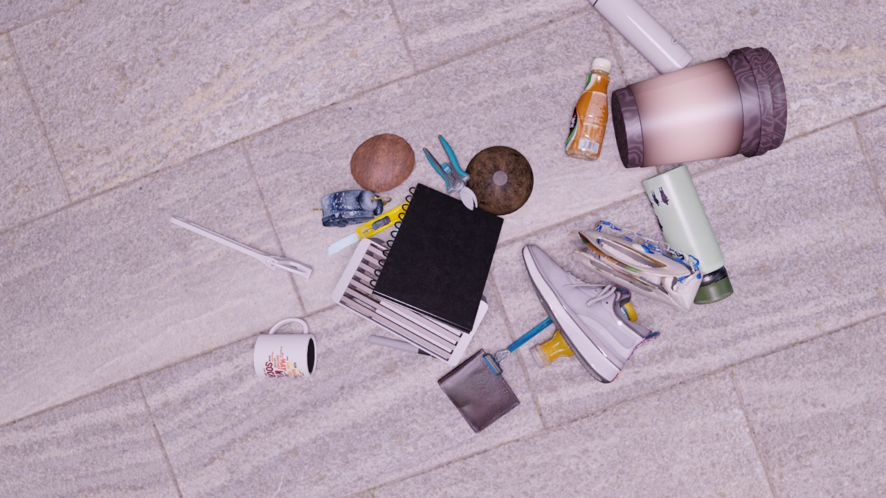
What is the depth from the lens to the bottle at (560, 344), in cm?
108.2
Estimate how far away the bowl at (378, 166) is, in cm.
108.9
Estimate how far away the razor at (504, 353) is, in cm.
109.9
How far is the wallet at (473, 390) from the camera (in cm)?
110.9
